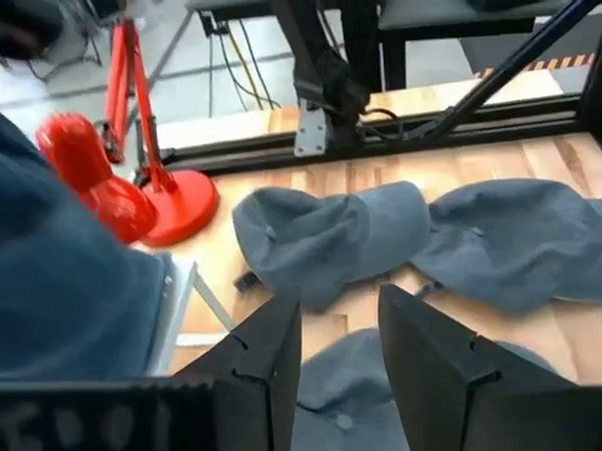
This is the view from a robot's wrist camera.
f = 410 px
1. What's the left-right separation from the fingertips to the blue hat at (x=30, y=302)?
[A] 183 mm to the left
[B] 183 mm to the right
[A] 183 mm to the left
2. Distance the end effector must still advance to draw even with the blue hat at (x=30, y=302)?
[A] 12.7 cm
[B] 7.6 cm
[A] 12.7 cm
